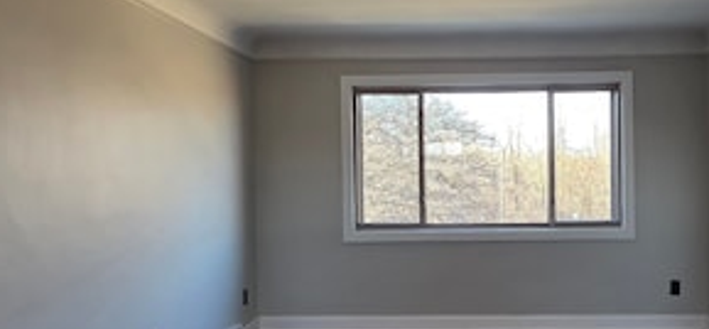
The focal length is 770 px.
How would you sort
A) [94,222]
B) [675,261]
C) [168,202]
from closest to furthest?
[94,222] < [168,202] < [675,261]

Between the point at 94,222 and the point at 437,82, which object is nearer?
the point at 94,222

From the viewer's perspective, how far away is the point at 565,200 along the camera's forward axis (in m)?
6.01

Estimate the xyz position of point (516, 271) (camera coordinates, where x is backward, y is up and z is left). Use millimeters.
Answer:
(-5983, -845, -1288)

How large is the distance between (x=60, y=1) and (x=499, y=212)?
3.75 metres

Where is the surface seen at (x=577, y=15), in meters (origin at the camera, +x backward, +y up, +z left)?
(-5.04, 0.98, -1.49)

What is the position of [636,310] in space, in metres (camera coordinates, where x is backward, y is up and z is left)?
(-5.82, -1.15, -2.22)

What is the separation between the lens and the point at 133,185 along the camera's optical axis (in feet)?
13.4

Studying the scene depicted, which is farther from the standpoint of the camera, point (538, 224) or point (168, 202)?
point (538, 224)

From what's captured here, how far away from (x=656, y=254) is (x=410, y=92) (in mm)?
2311

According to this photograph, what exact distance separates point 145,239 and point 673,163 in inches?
155

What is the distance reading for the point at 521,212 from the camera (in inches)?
239

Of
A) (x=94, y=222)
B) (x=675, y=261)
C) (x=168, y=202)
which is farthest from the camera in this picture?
(x=675, y=261)

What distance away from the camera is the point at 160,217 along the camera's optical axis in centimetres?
442

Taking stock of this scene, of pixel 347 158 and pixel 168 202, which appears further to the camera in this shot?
pixel 347 158

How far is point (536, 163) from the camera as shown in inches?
238

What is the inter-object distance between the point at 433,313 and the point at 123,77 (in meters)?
3.15

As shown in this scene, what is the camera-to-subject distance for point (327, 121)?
616 cm

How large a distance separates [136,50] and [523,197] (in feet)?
10.7

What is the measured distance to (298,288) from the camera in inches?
244

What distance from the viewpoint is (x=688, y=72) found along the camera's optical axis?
5.77 m

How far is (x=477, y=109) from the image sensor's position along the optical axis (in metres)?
6.11

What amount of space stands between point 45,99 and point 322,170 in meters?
3.10
